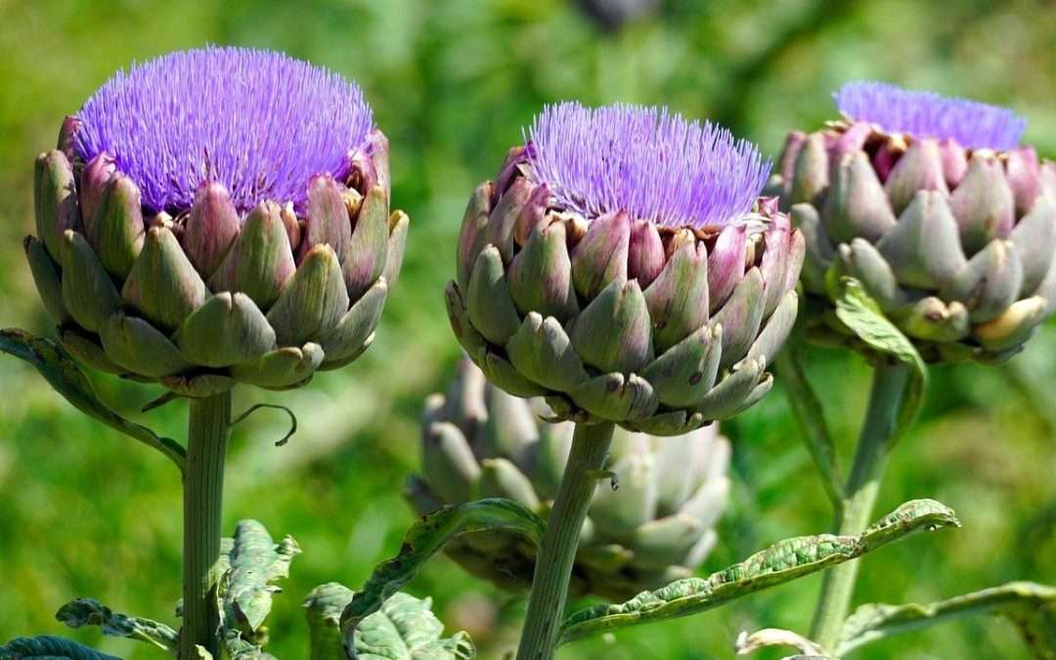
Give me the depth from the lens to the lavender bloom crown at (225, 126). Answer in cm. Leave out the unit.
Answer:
63.9
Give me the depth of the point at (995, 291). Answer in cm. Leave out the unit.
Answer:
76.7
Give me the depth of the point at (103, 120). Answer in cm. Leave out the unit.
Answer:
64.9
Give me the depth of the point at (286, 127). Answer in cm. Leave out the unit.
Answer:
64.4
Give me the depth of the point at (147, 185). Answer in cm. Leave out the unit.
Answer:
64.0
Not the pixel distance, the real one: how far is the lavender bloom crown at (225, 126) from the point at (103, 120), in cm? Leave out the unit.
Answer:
3.8
